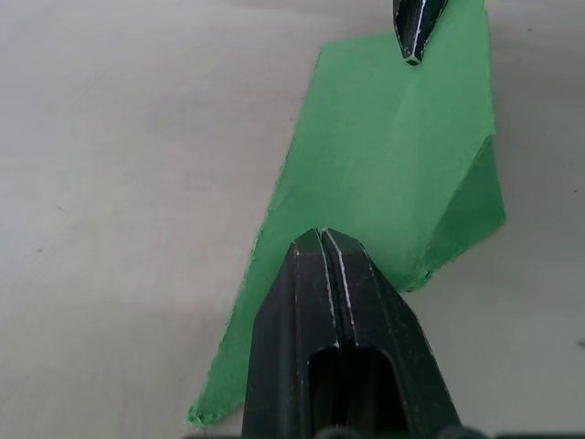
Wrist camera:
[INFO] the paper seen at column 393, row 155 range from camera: 0.119 m
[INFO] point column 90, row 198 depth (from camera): 0.123 m
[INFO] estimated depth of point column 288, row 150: 0.125 m
